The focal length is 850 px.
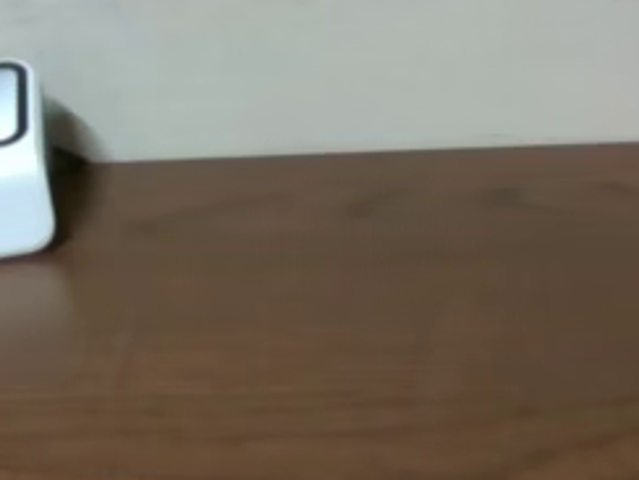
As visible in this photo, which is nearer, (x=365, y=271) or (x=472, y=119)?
(x=365, y=271)

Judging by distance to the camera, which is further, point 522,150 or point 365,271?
point 522,150

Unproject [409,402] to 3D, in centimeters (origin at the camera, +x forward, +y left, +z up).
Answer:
(37.0, -4.0, -7.1)

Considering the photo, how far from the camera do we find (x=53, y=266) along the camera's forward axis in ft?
1.618

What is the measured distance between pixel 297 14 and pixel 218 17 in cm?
5.2

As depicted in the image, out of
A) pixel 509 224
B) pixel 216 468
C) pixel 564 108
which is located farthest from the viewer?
pixel 564 108

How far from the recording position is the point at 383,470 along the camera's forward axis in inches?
13.21

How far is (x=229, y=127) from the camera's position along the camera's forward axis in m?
0.602

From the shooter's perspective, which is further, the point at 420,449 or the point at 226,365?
the point at 226,365

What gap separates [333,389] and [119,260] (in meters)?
0.175

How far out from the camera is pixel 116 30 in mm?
570

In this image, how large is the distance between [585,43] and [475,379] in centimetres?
28.4

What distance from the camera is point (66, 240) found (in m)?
0.519

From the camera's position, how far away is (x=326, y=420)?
36.3cm

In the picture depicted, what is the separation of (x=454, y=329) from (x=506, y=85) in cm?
22.9

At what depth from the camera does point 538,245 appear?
48.4 cm

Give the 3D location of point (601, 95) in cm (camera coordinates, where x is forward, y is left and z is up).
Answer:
(58.1, -19.2, 9.7)

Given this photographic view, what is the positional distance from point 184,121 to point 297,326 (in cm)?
23.1

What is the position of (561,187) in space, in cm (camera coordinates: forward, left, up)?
(54.7, -15.5, 3.3)

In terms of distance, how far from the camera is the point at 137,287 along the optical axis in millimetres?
467

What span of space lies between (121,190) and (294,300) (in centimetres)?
19.0

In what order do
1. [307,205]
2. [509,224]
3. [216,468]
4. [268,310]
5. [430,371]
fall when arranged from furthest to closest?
[307,205]
[509,224]
[268,310]
[430,371]
[216,468]

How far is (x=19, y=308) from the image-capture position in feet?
1.493
